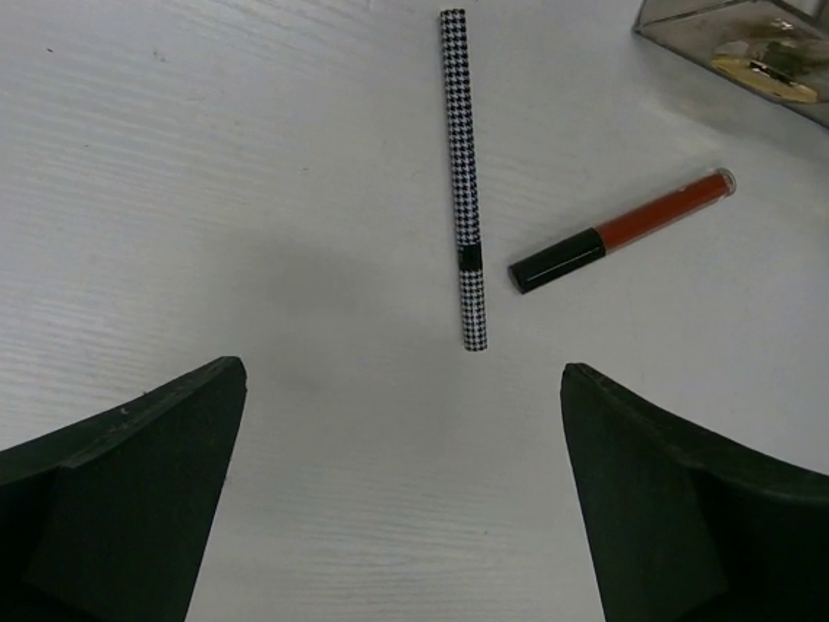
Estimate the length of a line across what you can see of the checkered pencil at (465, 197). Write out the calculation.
Real span ≈ 12.8 cm
Endpoints: (452, 11), (476, 350)
Span in pixels = √((476 - 452)² + (350 - 11)²) = 340 px
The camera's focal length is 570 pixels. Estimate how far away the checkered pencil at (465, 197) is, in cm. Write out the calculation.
Depth = focal length · real span / span in pixels = 570 · 12.8 / 340 = 21.5 cm
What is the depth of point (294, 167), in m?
0.203
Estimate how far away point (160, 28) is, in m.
0.181
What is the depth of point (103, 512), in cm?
8.6
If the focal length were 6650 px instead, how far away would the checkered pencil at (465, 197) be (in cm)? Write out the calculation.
Depth = focal length · real span / span in pixels = 6650 · 12.8 / 340 = 250.4 cm
